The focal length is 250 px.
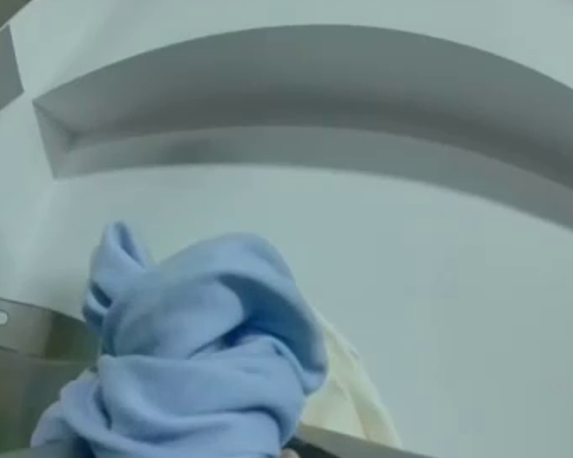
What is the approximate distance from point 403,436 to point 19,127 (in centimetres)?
96.4

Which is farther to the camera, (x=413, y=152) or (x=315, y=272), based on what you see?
(x=413, y=152)

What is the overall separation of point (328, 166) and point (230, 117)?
0.743 ft

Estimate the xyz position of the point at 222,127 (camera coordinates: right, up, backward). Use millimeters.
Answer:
(-119, 207, -506)

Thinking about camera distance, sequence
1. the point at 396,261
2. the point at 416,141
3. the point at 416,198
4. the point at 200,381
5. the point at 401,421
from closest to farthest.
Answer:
the point at 200,381
the point at 401,421
the point at 396,261
the point at 416,198
the point at 416,141

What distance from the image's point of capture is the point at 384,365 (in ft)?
1.00

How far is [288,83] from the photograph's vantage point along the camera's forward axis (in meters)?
0.48

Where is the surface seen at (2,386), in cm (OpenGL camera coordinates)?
(-19.4, -9.9, -8.3)

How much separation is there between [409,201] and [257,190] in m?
0.24

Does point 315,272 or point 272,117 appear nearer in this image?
point 315,272

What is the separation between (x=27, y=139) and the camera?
438 mm

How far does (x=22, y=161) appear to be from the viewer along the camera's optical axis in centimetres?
42.6

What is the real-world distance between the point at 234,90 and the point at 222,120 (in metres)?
0.06

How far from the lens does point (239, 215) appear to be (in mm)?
416

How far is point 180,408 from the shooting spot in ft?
0.17

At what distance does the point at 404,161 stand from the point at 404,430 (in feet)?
1.31

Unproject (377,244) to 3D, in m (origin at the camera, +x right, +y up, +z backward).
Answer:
(0.132, -0.019, -0.381)

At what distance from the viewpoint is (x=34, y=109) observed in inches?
17.72

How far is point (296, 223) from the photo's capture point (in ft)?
1.32

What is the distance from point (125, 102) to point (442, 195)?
25.43 inches

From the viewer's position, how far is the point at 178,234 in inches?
16.14

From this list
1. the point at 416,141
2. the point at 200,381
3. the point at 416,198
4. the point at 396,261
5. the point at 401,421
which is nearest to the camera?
the point at 200,381
